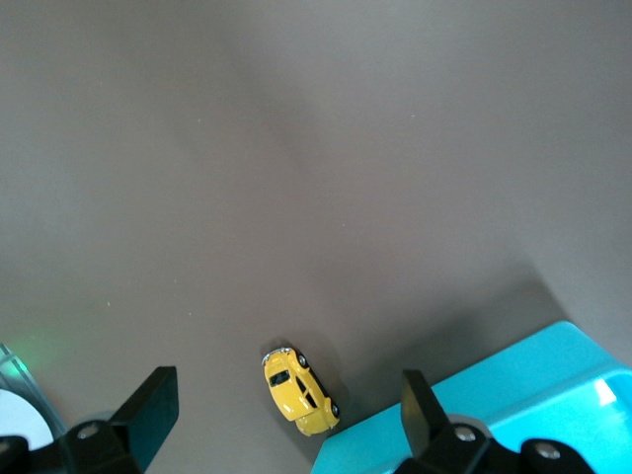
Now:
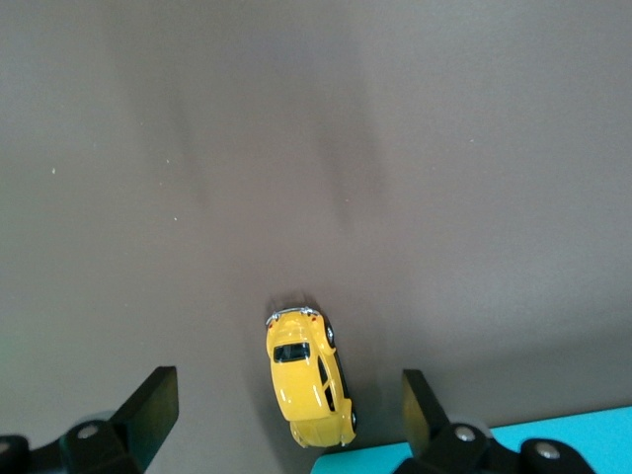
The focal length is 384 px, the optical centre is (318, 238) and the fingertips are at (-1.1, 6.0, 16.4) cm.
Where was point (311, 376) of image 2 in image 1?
[294, 389]
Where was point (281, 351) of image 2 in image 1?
[274, 378]
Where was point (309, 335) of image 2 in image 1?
[288, 364]
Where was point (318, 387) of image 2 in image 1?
[300, 395]
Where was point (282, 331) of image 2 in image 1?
[272, 366]
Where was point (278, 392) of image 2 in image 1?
[281, 405]
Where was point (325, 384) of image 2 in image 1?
[305, 392]
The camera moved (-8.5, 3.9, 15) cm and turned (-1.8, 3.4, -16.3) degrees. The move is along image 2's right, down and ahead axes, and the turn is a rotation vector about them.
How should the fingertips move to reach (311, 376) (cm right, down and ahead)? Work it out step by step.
Same point in image 1: (294, 389)
Lens distortion: small
With the camera's turn undone = (294, 389) rotated by (1.8, -3.4, 16.3) degrees = (232, 361)
Shift in x = 232 - 311 = -79 px
Pixels from centre = 232 - 318 = -86 px
Depth = (focal length * move right - pixels from centre * move ahead) / shift = (384 * (-8.5) - (-86) * 15) / (-79) = (-3264 - (-1290)) / (-79) = -1974 / (-79) = 25.0 cm
Right of the camera = (x - centre x) * depth / focal length = (311 - 318) * 25.0 / 384 = -0.5 cm
Down from the camera = (y - centre y) * depth / focal length = (376 - 238) * 25.0 / 384 = 9.0 cm
Offset = (right, down, depth) - fingertips = (-0.5, 9.0, 25.0) - (-1.1, 6.0, 16.4) = (0.6, 3.0, 8.6) cm
Between the fingers? no
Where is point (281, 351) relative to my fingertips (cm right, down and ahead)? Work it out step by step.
Same point in image 1: (274, 378)
Lens distortion: small
With the camera's turn undone = (274, 378) rotated by (1.8, -3.4, 16.3) degrees = (216, 345)
Shift in x = 216 - 281 = -65 px
Pixels from centre = 216 - 318 = -102 px
Depth = (focal length * move right - pixels from centre * move ahead) / shift = (384 * (-8.5) - (-102) * 15) / (-65) = (-3264 - (-1530)) / (-65) = -1734 / (-65) = 26.7 cm
Right of the camera = (x - centre x) * depth / focal length = (281 - 318) * 26.7 / 384 = -2.6 cm
Down from the camera = (y - centre y) * depth / focal length = (351 - 238) * 26.7 / 384 = 7.9 cm
Offset = (right, down, depth) - fingertips = (-2.6, 7.9, 26.7) - (-1.1, 6.0, 16.4) = (-1.5, 1.9, 10.3) cm
Between the fingers? no
